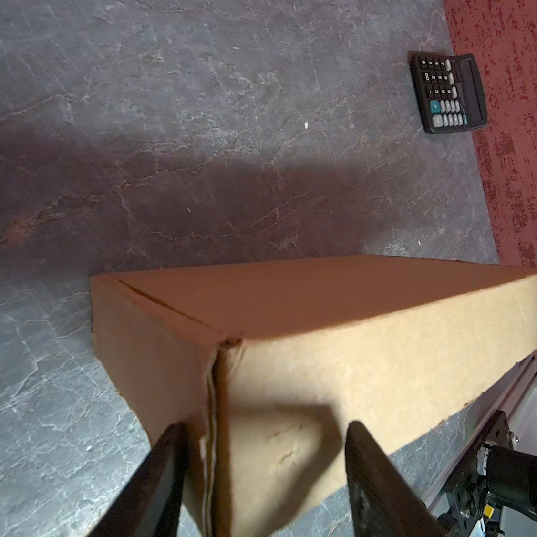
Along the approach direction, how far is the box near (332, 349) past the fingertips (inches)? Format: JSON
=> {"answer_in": 0.5}
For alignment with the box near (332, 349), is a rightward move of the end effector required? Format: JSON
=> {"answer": true}
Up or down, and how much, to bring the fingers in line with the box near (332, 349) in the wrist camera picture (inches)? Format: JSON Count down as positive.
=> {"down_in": -0.9}
